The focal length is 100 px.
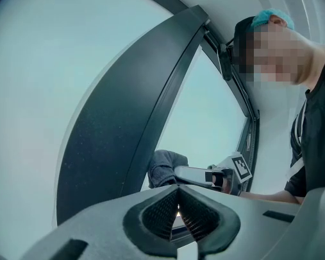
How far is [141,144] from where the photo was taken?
15.2 centimetres

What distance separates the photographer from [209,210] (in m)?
0.052

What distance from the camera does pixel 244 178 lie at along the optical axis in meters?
0.152

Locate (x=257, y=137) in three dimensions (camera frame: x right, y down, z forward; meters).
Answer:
(0.789, 0.051, 0.584)

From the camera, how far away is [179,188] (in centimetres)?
8.9

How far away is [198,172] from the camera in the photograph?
0.531 ft

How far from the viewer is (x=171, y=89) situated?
0.189 m

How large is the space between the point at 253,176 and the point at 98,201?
0.925m

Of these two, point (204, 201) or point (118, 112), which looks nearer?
point (204, 201)

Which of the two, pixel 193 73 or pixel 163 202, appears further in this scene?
pixel 193 73

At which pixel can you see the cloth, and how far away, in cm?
[163,166], 17.0 cm

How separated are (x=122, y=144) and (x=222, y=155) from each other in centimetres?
65.4

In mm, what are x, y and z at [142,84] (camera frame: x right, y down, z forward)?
(-30, -64, 131)

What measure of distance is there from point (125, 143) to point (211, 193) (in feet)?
0.360

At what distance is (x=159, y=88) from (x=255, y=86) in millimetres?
777

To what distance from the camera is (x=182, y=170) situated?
171 millimetres

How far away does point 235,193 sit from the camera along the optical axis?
0.135m

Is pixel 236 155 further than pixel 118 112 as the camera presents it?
Yes
